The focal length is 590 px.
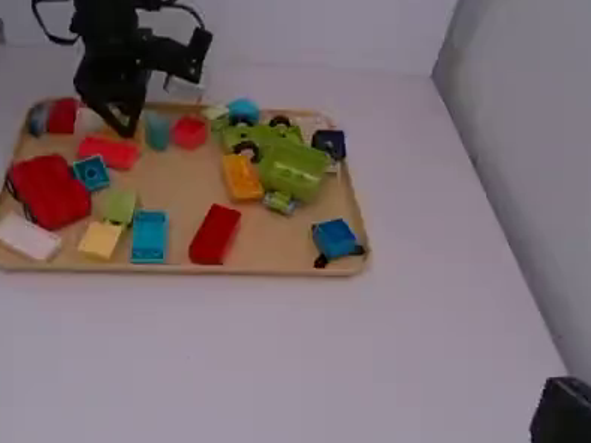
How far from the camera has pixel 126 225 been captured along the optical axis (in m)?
0.574

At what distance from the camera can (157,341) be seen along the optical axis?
506 millimetres

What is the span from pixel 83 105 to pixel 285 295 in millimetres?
358

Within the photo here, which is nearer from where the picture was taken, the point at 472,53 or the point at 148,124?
the point at 148,124

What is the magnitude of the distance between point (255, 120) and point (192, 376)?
0.339 meters

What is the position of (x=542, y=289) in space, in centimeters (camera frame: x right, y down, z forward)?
(26.2, 7.2, 64.6)

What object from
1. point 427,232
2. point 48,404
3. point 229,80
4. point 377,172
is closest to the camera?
point 48,404

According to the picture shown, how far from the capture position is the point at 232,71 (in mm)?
827

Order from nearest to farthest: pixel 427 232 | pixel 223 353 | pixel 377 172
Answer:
pixel 223 353, pixel 427 232, pixel 377 172

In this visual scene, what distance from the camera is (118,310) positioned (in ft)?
1.708

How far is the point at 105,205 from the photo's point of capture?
0.574 m

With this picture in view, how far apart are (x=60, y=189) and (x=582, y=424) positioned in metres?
0.560

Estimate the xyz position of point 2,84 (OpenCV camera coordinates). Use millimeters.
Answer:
(-376, -175, 720)

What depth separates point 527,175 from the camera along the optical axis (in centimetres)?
68.3

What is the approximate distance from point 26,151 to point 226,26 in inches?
13.05

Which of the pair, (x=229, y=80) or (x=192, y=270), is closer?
(x=192, y=270)

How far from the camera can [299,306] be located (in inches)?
22.04

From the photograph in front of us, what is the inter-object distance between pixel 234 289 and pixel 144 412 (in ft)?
0.472

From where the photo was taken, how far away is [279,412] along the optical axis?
1.581 feet

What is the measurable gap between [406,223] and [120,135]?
1.103 ft

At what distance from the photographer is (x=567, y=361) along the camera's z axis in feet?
1.963

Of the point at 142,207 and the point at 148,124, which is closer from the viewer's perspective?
the point at 142,207

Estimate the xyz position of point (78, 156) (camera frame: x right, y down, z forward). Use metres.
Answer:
(-0.243, -0.073, 0.638)
